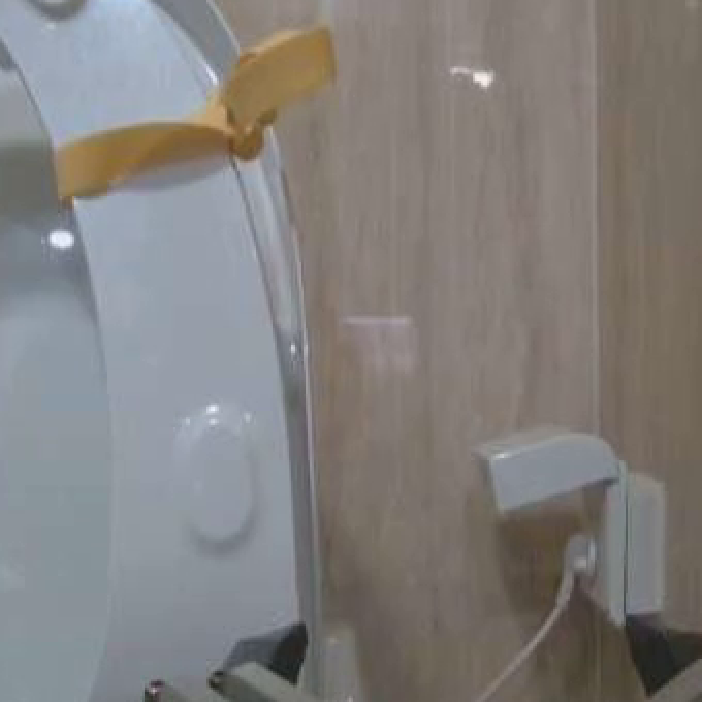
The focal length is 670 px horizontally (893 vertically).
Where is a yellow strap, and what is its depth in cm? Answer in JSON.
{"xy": [288, 65], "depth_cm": 31.4}
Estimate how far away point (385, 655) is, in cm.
67.1
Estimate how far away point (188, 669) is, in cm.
26.7
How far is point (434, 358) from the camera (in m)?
0.693
